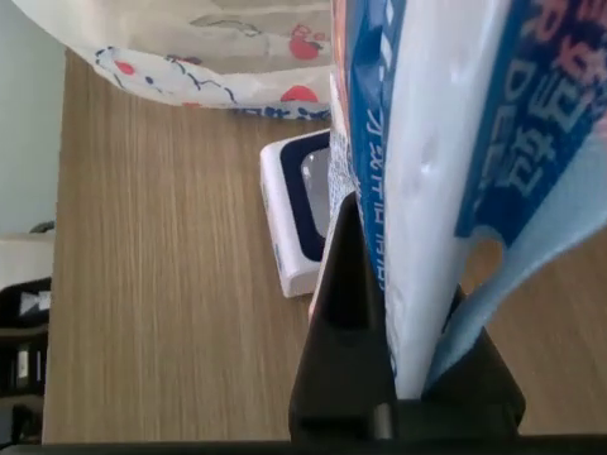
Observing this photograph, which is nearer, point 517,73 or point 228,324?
point 517,73

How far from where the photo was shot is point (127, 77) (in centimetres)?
30.4

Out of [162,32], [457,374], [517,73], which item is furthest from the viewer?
[162,32]

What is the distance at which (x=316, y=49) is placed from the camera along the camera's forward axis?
0.375m

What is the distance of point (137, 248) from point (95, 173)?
0.064 meters

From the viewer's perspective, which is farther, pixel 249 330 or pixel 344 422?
pixel 249 330

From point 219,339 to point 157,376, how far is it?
38mm

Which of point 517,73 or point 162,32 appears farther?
point 162,32

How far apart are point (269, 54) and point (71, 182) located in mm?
197

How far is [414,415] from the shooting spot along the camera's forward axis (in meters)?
0.064

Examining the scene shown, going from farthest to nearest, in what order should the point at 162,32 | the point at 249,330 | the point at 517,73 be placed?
the point at 162,32, the point at 249,330, the point at 517,73

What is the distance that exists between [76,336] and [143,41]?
23.1 centimetres

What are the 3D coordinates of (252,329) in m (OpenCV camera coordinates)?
(-0.030, 0.061, 0.249)

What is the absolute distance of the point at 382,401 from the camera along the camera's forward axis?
7.0 cm

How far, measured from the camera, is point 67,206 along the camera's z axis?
0.280 metres

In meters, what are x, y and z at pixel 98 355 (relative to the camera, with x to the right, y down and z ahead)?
(-0.115, 0.072, 0.242)

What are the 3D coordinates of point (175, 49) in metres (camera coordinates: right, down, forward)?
(-0.109, -0.153, 0.365)

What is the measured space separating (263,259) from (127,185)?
0.106 m

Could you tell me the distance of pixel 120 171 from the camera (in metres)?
0.291

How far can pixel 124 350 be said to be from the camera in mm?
243

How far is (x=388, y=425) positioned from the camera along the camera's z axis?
63 mm

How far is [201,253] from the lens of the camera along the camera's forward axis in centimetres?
26.8

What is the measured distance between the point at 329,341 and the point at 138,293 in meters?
0.205
